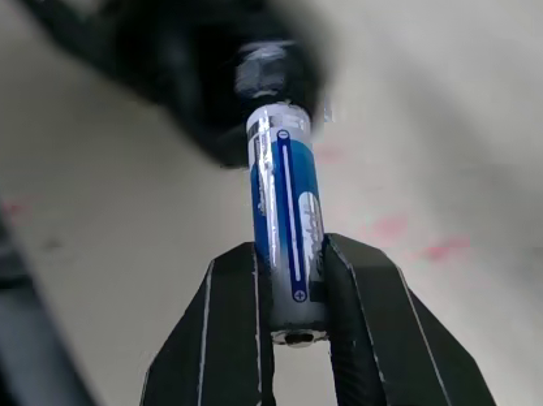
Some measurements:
Input: Give me the depth of the battery.
Output: ~0.097 m
Input: Set the gripper width for the battery: how wide is it?
Output: ~0.013 m
